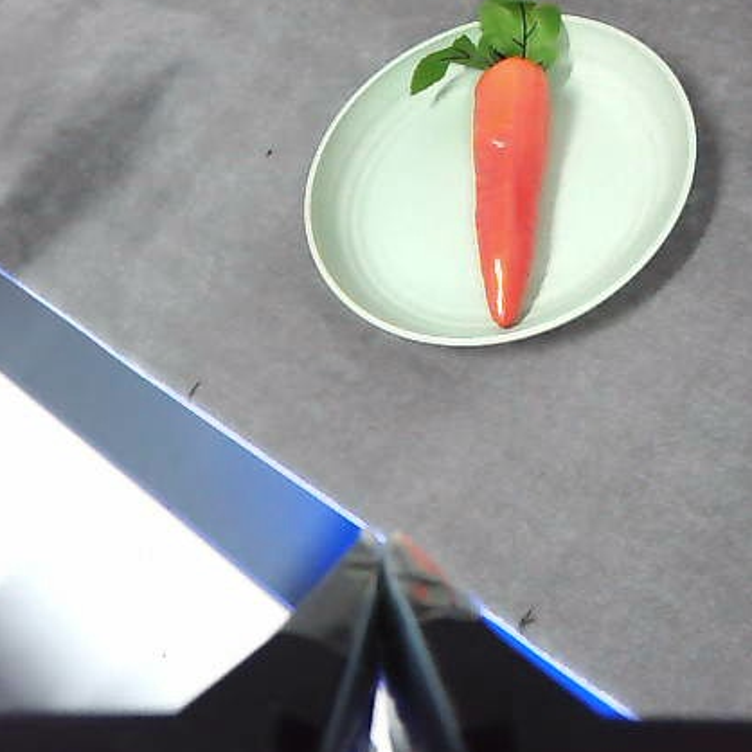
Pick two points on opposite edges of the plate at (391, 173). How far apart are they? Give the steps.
Actual size ≈ 20.1 cm
Edges: (307, 197), (692, 168)
Apparent size = √((692 - 307)² + (197 - 168)²) = 386 px
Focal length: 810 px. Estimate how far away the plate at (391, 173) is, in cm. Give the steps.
Distance from the camera = focal length × actual size / apparent size = 810 × 20.1 / 386 = 42.2 cm
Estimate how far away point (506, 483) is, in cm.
37.1
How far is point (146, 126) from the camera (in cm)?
53.7
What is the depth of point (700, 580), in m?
0.329
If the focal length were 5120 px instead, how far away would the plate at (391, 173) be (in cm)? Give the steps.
Distance from the camera = focal length × actual size / apparent size = 5120 × 20.1 / 386 = 266.6 cm
